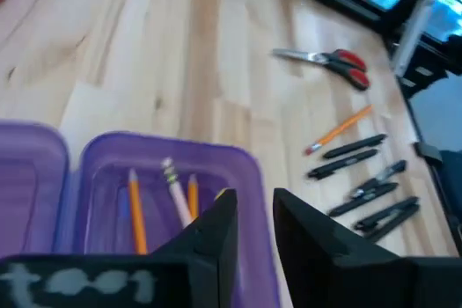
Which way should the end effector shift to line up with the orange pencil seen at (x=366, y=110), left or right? Right
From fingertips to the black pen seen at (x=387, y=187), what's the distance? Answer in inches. 12.7 in
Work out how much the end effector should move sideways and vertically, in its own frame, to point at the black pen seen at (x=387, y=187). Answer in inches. 7.5 in right and 4.5 in down
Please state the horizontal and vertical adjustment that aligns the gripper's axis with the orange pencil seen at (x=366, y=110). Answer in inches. 7.7 in right and 1.3 in down
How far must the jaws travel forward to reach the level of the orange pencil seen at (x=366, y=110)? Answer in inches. 13.3 in
